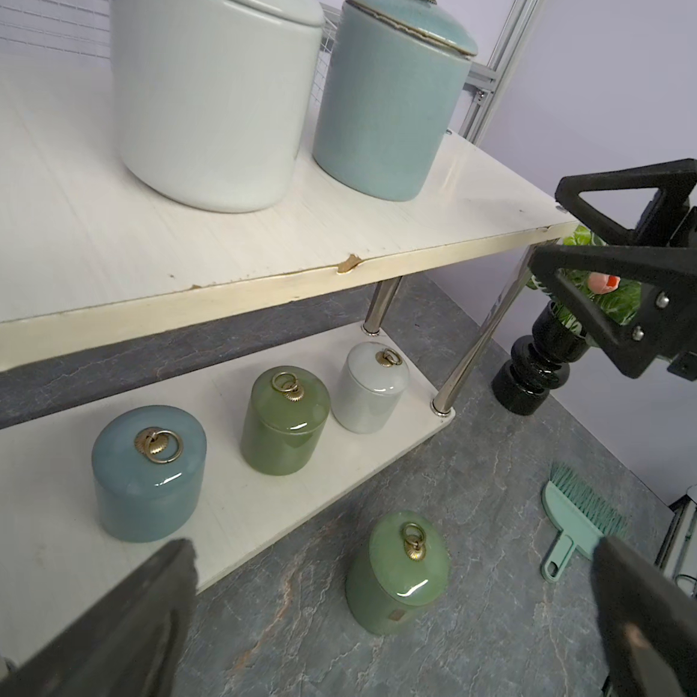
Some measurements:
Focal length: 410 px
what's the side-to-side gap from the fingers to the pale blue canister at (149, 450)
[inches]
Left: 6.7 inches.

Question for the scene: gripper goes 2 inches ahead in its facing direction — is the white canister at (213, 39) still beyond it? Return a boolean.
True

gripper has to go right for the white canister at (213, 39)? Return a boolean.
False

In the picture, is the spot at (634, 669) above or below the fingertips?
Below.

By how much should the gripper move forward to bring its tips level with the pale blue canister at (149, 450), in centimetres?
16.2 centimetres.

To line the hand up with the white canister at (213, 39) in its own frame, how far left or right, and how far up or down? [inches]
Left: 2.2 inches; up: 4.3 inches.

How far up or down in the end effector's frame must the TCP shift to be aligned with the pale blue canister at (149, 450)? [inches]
Down: 4.5 inches.

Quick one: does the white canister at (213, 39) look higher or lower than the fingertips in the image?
Higher.

